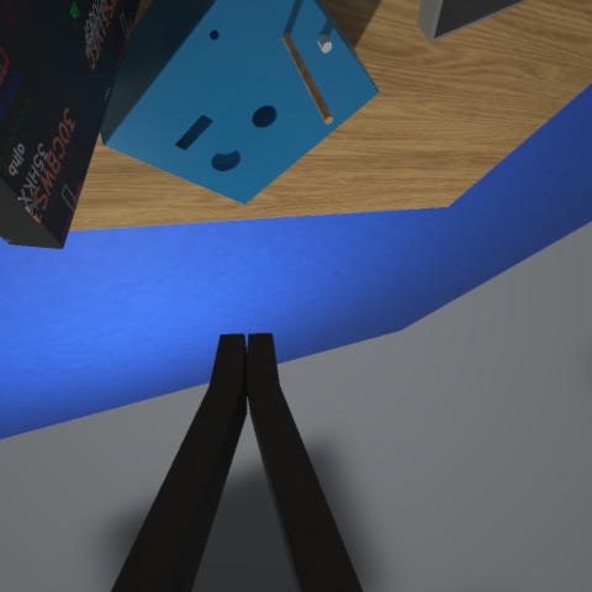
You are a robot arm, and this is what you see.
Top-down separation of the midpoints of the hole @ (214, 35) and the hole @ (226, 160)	8.7 cm
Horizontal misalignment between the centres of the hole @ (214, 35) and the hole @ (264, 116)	6.3 cm
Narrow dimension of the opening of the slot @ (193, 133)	0.9 cm
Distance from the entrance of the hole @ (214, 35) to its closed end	0.6 cm
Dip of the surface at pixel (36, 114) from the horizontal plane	68°
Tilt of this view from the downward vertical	72°
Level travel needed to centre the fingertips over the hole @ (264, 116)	7.0 cm
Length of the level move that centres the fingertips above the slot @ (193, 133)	4.1 cm
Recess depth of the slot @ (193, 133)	0.7 cm
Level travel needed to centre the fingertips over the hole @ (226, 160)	7.6 cm
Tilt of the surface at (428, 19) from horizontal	89°
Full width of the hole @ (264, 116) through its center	1.7 cm
